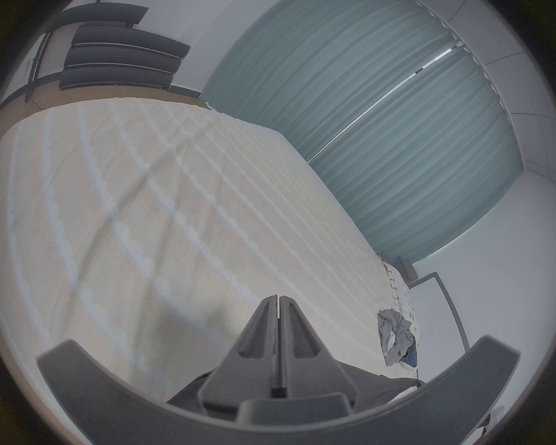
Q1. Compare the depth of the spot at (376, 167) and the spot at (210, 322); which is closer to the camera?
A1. the spot at (210, 322)

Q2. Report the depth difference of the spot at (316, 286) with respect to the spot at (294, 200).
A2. -6.9 inches

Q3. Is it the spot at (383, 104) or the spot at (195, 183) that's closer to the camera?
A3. the spot at (195, 183)

